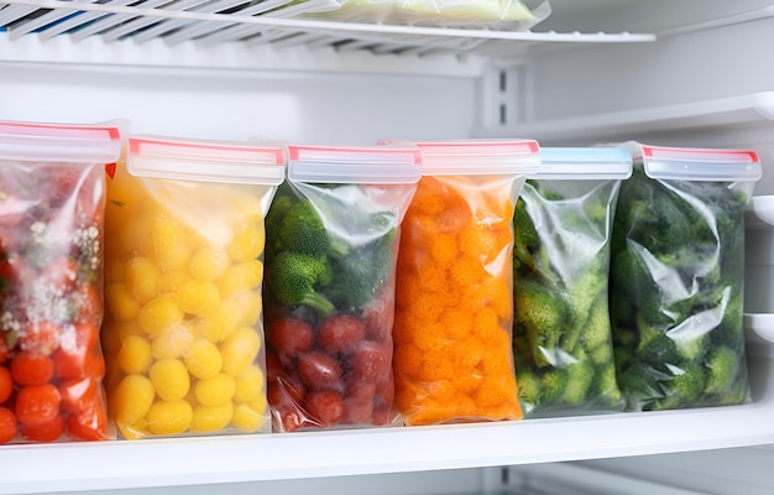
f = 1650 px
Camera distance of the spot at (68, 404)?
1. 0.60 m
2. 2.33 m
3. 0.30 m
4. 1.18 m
4
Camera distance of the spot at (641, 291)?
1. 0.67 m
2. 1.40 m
2
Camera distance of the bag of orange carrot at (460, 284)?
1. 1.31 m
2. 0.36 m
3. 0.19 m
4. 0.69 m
1
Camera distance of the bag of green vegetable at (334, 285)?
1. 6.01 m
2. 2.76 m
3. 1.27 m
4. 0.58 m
3
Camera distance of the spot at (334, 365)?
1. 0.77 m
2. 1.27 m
2
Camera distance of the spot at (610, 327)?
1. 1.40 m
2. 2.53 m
1
